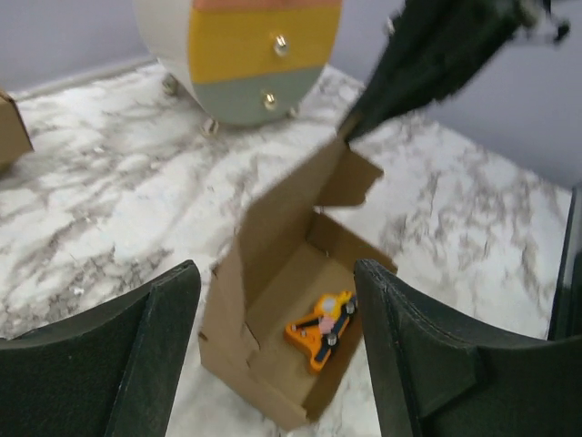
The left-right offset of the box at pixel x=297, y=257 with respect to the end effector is 1.2 cm to the right.
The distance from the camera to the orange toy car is 32.2 cm.
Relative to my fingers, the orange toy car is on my right.
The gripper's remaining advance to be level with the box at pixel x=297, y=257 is 14.3 cm.
